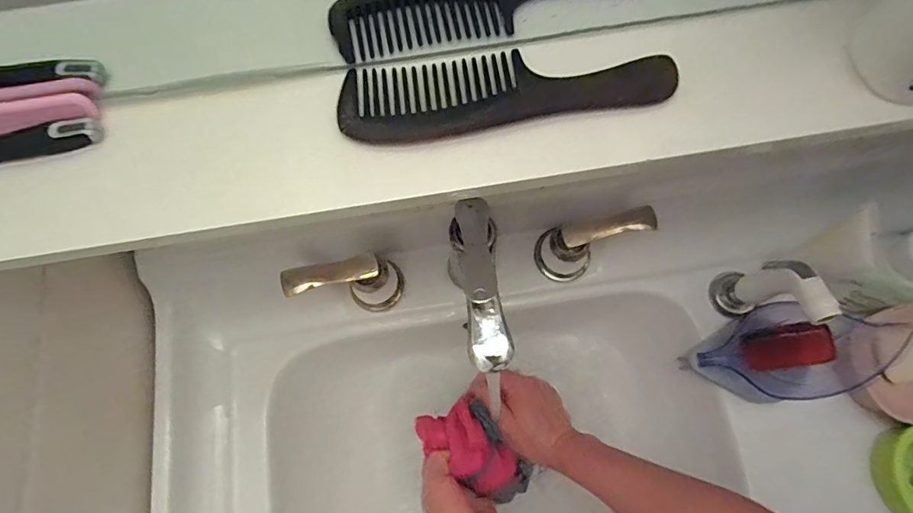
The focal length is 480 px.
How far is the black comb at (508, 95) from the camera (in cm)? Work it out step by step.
Edge pixels: (336, 112), (677, 68)
Actual span ≈ 20.3 cm
Span in the image = √((677 - 336)² + (112 - 68)²) = 344 px
Distance from the camera = focal length · actual span / span in the image = 480 · 20.3 / 344 = 28.3 cm
